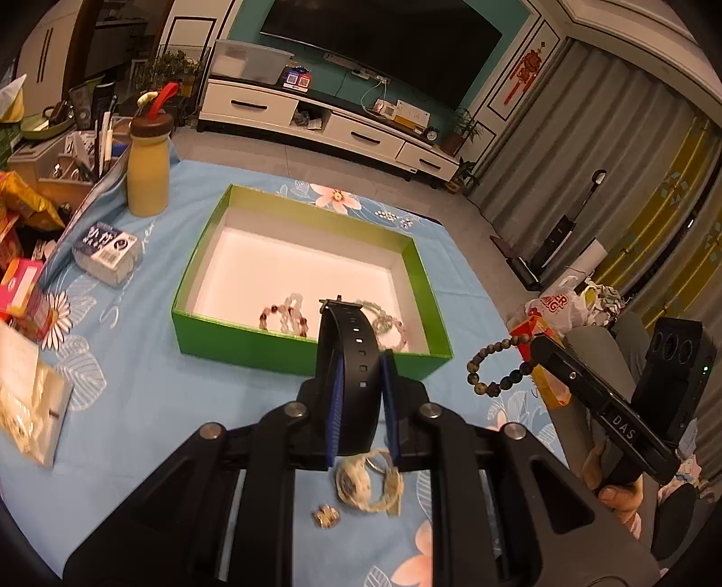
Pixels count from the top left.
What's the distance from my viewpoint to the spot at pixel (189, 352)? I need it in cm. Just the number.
22.3
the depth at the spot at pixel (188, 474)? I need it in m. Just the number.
0.050
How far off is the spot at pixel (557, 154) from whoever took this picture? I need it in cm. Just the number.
178.4
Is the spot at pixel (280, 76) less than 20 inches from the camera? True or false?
False.
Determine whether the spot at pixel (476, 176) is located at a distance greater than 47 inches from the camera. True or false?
True.
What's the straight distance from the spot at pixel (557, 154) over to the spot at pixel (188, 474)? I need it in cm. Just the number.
276.1
